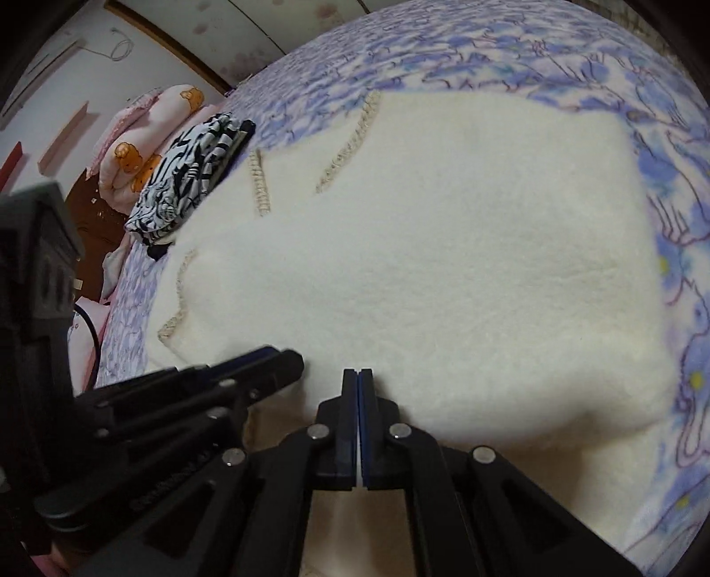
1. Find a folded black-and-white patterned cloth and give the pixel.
(190, 178)
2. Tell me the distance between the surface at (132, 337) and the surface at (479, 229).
65.9 centimeters
